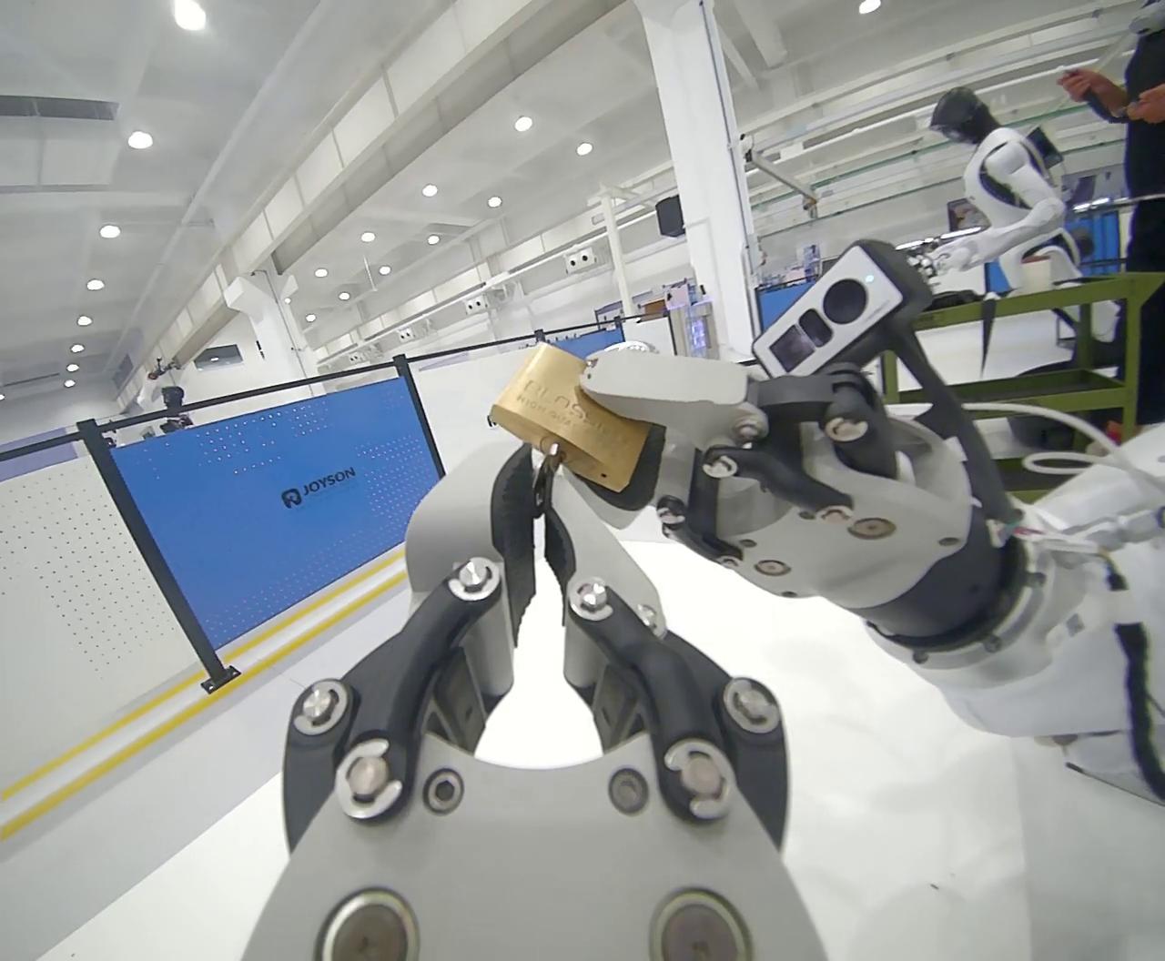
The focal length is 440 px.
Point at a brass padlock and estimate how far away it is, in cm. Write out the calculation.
Location: (543, 405)
Edge pixels: (515, 377), (639, 455)
Size in the image = √((639 - 515)² + (455 - 377)²) = 146 px
True size ≈ 4.3 cm
Depth = focal length · true size / size in the image = 440 · 4.3 / 146 = 13.0 cm
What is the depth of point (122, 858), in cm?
102.8
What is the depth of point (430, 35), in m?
3.41
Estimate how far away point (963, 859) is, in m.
0.24
